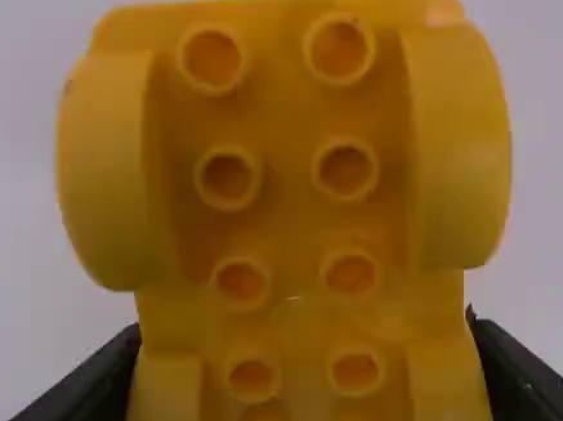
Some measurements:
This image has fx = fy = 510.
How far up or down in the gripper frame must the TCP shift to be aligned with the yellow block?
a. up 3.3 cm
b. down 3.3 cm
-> a
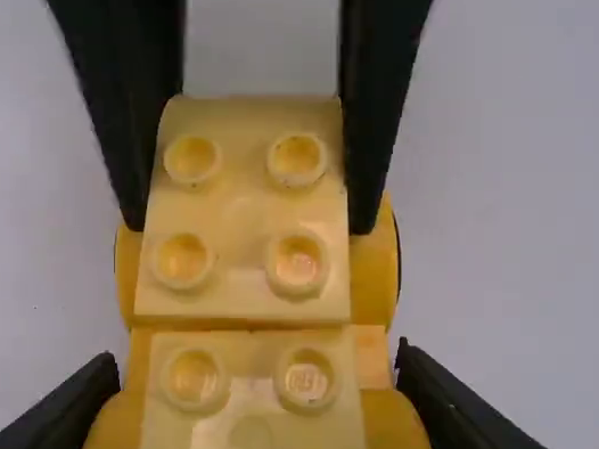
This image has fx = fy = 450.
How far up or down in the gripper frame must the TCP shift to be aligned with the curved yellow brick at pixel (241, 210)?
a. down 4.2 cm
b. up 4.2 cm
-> b
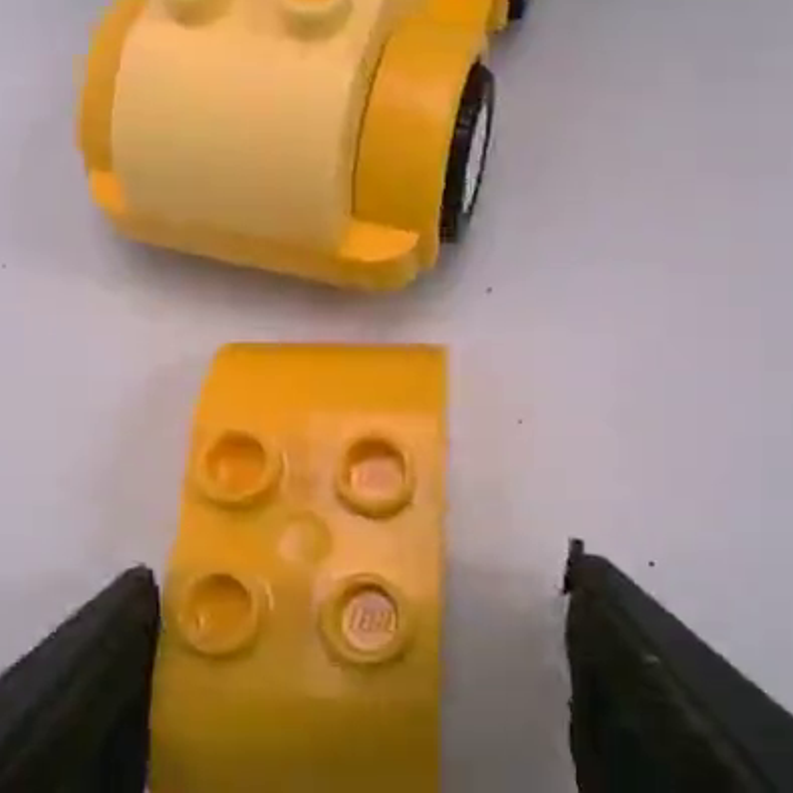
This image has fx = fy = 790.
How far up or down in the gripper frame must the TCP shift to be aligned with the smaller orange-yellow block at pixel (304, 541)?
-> Up 1.0 cm.
